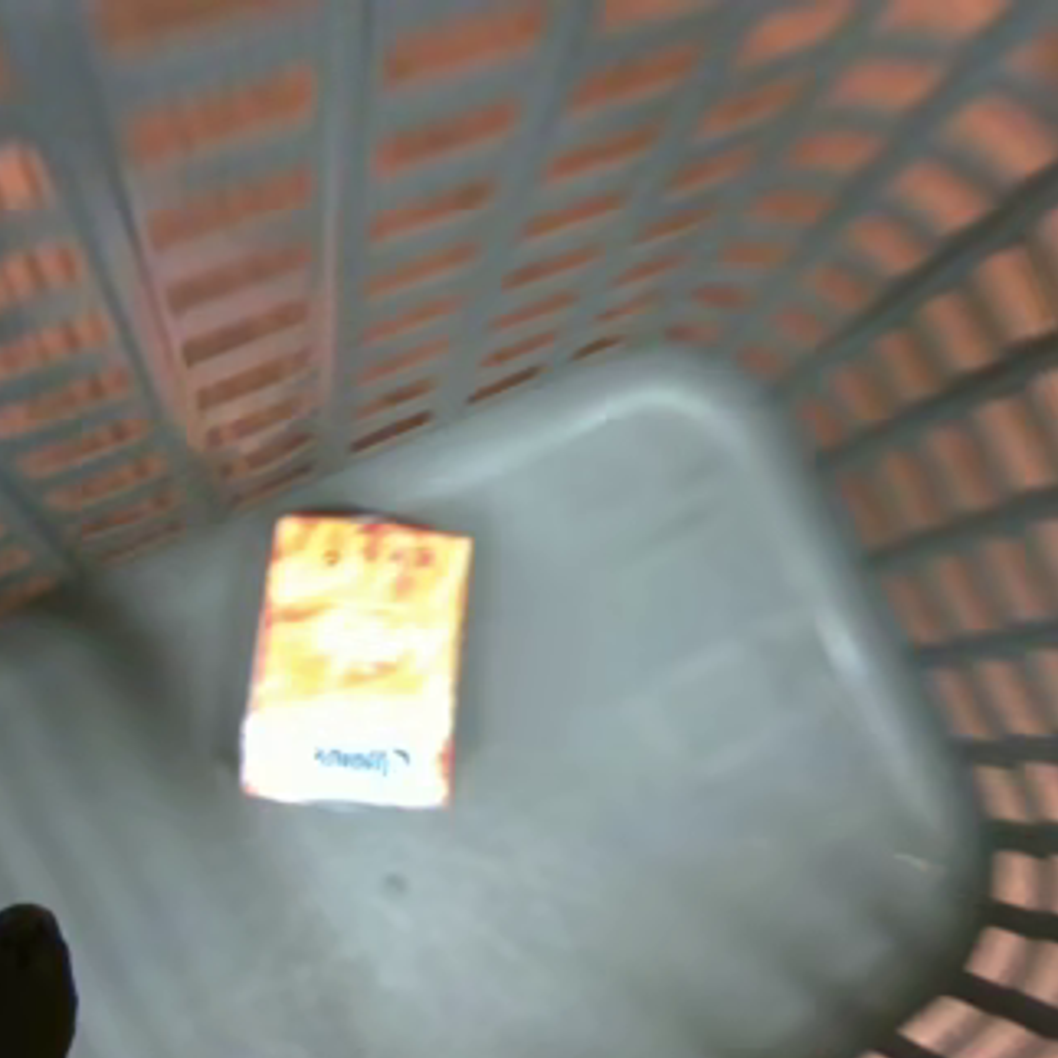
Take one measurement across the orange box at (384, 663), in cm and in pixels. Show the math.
Physical size ≈ 5.2 cm
Opposite edges: (256, 653), (455, 670)
Size in the image = √((455 − 256)² + (670 − 653)²) = 200 px
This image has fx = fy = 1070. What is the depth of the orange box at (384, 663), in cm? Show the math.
Distance from the camera = focal length × physical size / size in the image = 1070 × 5.2 / 200 = 27.8 cm
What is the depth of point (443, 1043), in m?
0.299
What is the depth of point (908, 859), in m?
0.346
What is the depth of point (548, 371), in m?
0.309
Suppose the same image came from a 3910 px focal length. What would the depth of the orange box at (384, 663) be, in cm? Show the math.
Distance from the camera = focal length × physical size / size in the image = 3910 × 5.2 / 200 = 101.7 cm
